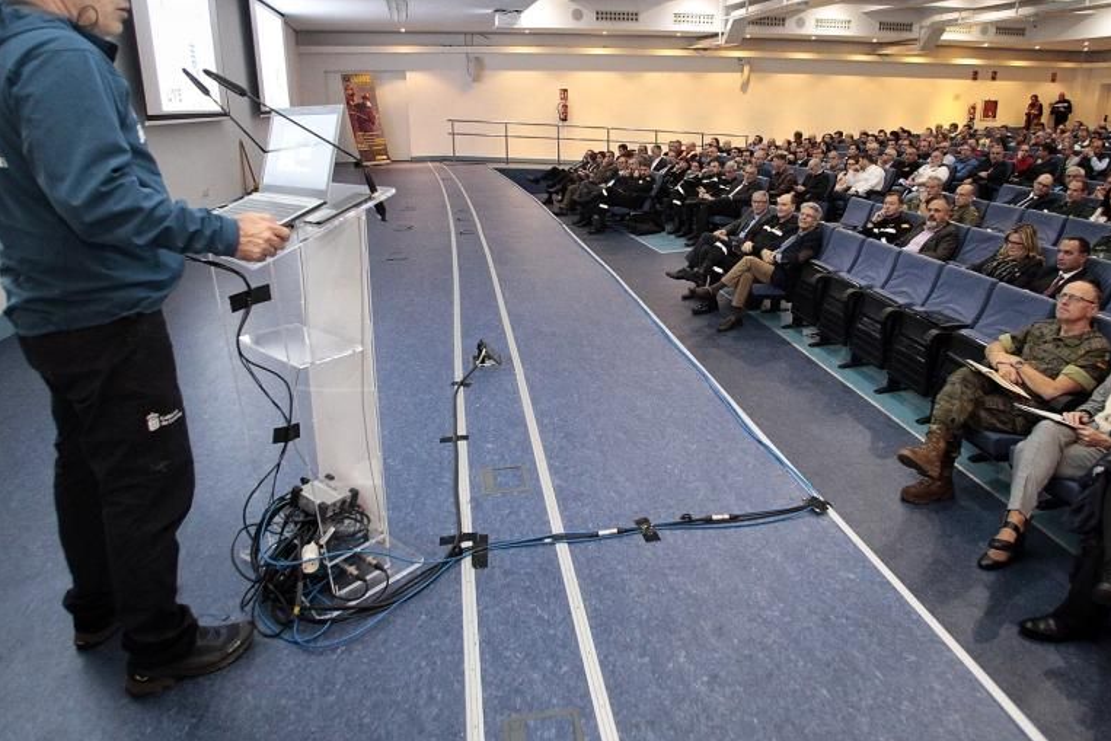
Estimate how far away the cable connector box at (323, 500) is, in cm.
218.2
